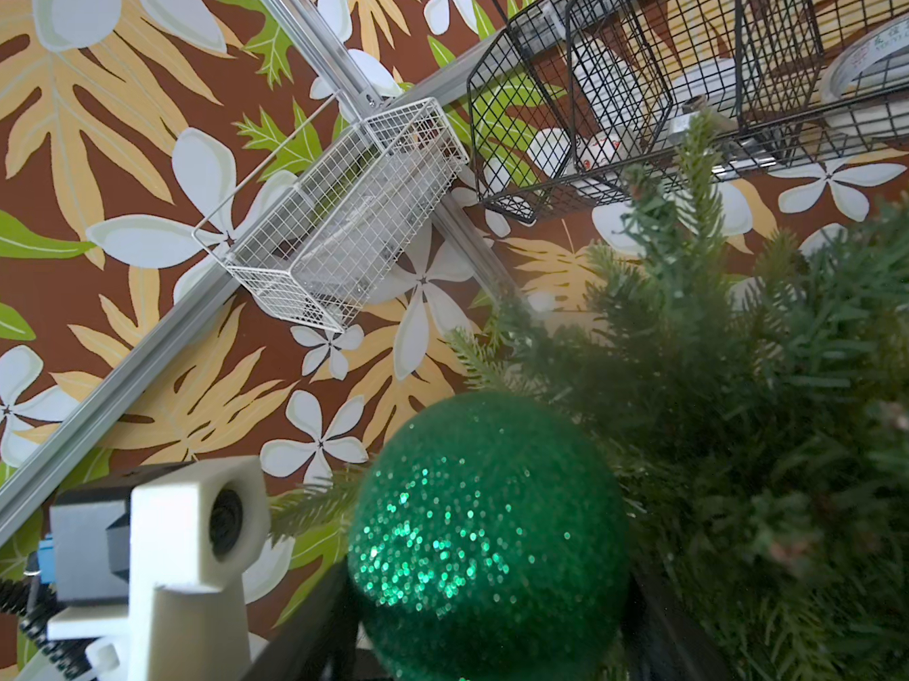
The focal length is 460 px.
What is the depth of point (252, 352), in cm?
55.7
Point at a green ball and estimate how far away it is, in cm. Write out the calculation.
Position in the image: (493, 551)
Edges: (356, 596), (627, 518)
Size in pixels = √((627 − 356)² + (596 − 518)²) = 282 px
Actual size ≈ 5.1 cm
Depth = focal length × actual size ÷ size in pixels = 460 × 5.1 ÷ 282 = 8.3 cm
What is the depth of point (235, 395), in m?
0.545
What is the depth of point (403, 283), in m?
0.701
